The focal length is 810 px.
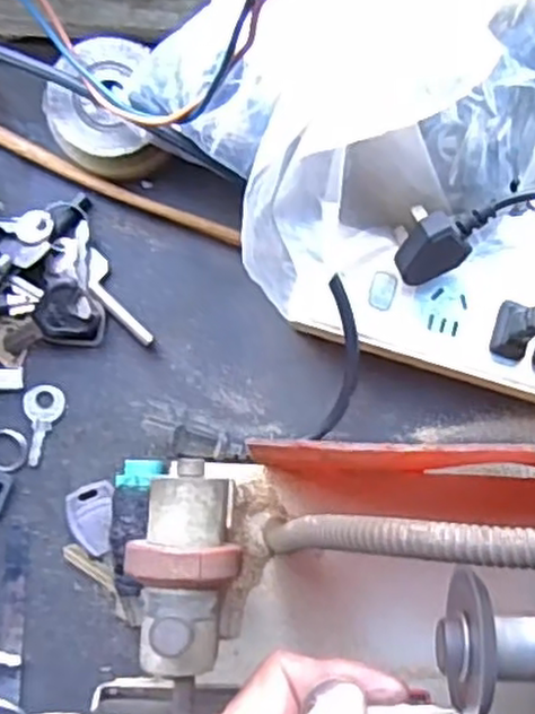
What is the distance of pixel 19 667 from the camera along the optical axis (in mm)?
388

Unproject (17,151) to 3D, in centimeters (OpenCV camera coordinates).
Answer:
(-12.1, -10.0, 41.6)

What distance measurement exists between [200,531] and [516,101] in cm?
24.1

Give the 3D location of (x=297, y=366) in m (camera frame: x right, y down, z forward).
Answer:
(0.016, 0.005, 0.408)

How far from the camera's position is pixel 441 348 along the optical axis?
38.3cm

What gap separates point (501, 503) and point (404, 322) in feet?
0.32

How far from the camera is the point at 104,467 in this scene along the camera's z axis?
40.2cm

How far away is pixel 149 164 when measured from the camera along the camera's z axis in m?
0.41

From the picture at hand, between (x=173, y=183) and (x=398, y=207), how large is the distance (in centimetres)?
11.6

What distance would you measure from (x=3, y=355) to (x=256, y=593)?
17.0cm

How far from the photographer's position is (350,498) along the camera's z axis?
14.28 inches

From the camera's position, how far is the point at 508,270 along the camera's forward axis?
38.9cm

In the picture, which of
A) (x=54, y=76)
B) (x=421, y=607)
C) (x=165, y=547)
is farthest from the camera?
(x=54, y=76)

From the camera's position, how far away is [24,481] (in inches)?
15.78

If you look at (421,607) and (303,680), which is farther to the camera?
(421,607)

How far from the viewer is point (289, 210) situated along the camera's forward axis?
1.155 ft

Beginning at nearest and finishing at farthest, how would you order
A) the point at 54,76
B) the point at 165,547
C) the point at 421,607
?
1. the point at 165,547
2. the point at 421,607
3. the point at 54,76

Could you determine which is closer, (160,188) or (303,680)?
(303,680)

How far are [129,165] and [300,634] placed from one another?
236 millimetres

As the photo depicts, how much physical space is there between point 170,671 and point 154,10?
29.6 centimetres

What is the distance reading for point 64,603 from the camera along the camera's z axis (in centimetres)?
39.3

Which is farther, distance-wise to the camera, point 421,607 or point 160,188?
point 160,188

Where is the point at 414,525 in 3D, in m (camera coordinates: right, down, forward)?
(0.038, 0.044, 0.205)
